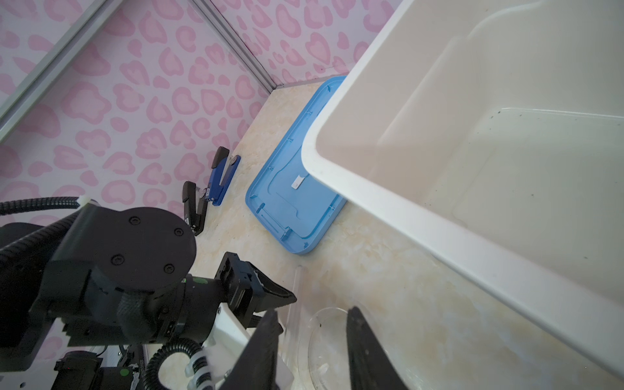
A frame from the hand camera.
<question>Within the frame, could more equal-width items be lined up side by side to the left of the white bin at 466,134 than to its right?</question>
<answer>yes</answer>
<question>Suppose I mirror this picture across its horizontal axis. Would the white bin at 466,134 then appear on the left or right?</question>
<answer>right</answer>
